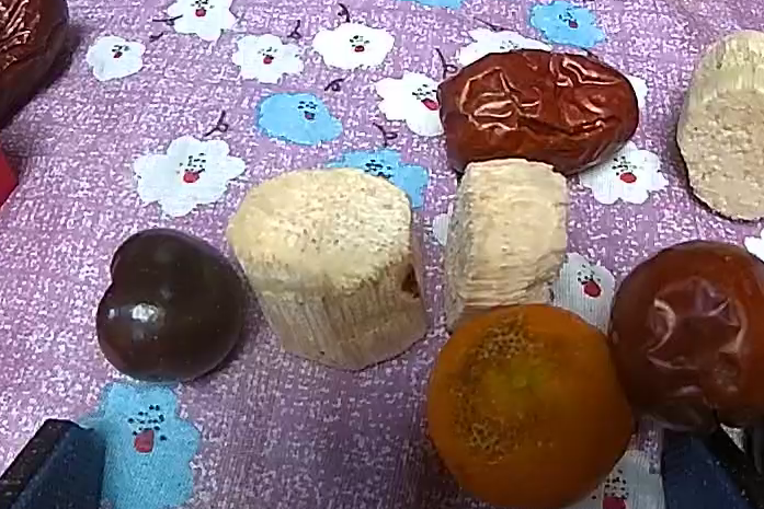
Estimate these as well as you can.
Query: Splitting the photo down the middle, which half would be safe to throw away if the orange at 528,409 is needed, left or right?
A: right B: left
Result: B
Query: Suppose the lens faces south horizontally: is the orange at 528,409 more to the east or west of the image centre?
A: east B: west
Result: B
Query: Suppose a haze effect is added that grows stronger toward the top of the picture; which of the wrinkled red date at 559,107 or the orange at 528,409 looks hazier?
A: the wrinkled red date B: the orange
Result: A
